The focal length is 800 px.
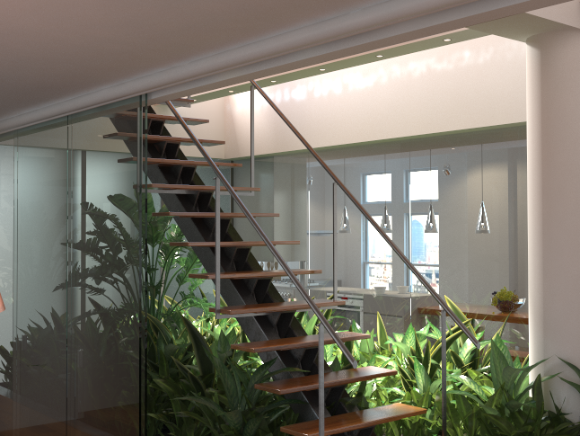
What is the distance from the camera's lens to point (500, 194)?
536 cm

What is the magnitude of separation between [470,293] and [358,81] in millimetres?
1895

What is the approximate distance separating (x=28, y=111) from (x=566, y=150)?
3309 mm

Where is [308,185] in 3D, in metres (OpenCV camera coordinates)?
(0.16, -0.28, 6.96)

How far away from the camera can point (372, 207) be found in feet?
20.8

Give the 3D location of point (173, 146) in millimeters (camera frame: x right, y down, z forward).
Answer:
(-759, -470, 5233)

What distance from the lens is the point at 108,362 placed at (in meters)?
4.43

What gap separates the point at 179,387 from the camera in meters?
4.69

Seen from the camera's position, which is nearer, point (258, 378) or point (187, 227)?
point (258, 378)

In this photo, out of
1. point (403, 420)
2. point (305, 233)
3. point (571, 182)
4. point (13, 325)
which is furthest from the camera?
point (305, 233)

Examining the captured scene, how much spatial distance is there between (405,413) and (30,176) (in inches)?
118

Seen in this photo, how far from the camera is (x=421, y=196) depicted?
5.92m

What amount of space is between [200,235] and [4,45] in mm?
1681

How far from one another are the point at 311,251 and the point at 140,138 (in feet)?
9.84

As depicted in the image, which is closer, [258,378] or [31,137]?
[258,378]

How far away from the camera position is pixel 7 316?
5.78 m

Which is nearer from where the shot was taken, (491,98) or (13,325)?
(491,98)

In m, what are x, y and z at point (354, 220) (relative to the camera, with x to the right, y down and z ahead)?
(0.53, 0.02, 6.50)

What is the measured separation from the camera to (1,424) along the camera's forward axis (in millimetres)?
5856

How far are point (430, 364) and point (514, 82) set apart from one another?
6.28ft

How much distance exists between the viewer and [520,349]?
17.2 feet

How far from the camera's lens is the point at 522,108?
5051 millimetres

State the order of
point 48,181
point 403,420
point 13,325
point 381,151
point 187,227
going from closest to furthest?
point 403,420 < point 187,227 < point 48,181 < point 13,325 < point 381,151
